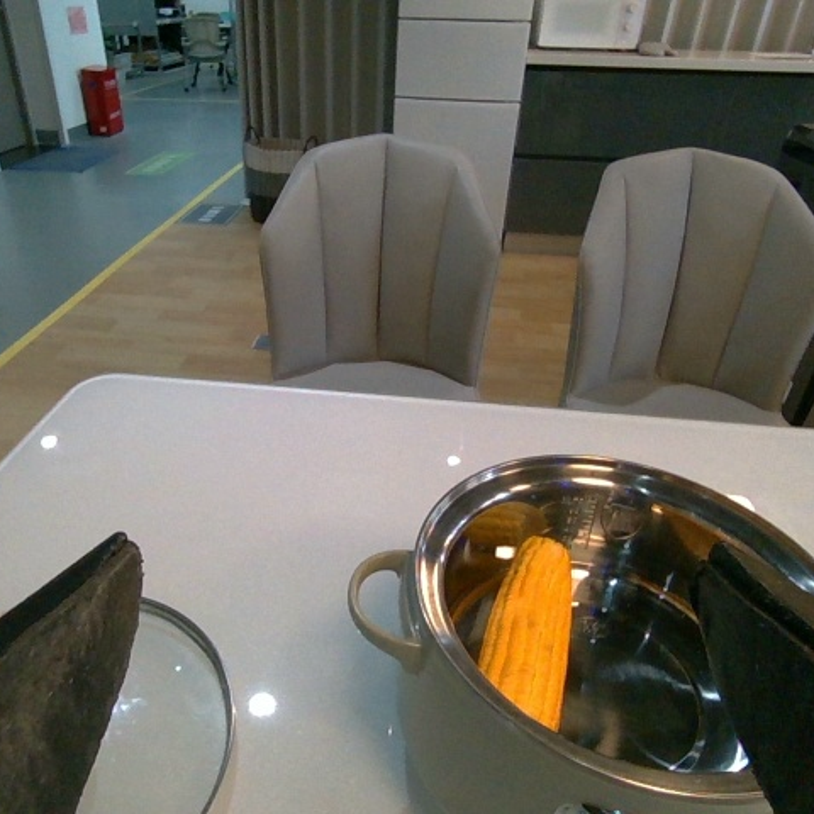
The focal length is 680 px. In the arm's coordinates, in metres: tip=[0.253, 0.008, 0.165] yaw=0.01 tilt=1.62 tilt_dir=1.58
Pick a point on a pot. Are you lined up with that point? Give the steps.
Pot: pixel (484, 755)
Going straight down, the gripper lands: below the picture
Error right in the picture ≈ 0.062 m
Error up in the picture ≈ 0.139 m
Picture right, in the arm's axes = (cos(yaw), sin(yaw)) = (cos(0.01), sin(0.01)) = (1.000, 0.010)
Picture up, in the arm's axes = (-sin(yaw), cos(yaw)) = (-0.010, 1.000)
Move = error right × picture right + error up × picture up = 0.062 × (1.000, 0.010) + 0.139 × (-0.010, 1.000) = (0.061, 0.140) m
New position = tip + move = (0.253, 0.008) + (0.061, 0.140) = (0.314, 0.148) m
Length of the move = √(0.061² + 0.140²) = 0.153 m
Lined up (within 0.02 m)? 0.153 ≥ 0.02, so no
